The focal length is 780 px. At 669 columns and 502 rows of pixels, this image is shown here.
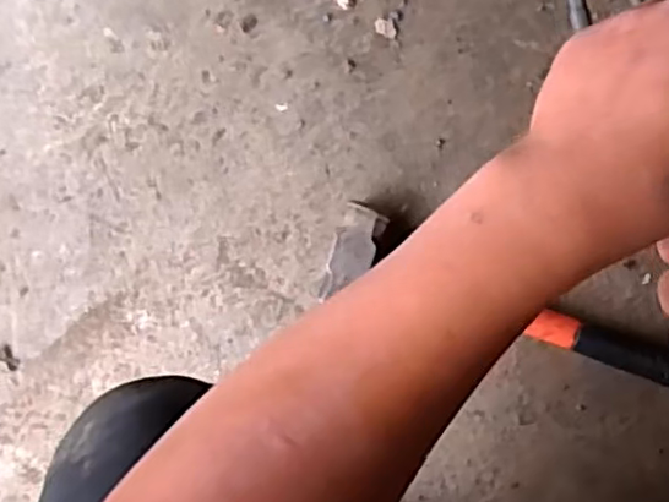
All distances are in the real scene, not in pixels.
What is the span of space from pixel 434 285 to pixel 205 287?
1.726ft

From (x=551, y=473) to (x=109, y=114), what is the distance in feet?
1.78

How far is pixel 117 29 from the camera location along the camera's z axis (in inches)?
31.16

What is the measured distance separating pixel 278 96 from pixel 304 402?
20.33 inches

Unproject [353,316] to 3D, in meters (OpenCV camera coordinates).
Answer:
(0.008, 0.024, 0.284)

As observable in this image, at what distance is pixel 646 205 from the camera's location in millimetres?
265

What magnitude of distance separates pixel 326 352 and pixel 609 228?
0.362 feet

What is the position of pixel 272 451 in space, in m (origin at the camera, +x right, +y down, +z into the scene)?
(-0.020, 0.068, 0.268)

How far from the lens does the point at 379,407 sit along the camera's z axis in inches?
10.60

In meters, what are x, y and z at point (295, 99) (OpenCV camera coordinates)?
(-0.032, -0.142, 0.742)

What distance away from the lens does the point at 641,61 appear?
27.6 cm

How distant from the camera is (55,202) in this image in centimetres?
81.9

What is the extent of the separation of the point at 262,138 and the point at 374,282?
487 millimetres

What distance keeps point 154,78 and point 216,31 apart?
0.252 ft

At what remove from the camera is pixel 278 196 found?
29.55 inches

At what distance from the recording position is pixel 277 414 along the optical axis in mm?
272

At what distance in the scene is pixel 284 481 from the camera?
266 millimetres

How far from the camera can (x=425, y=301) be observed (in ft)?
0.88
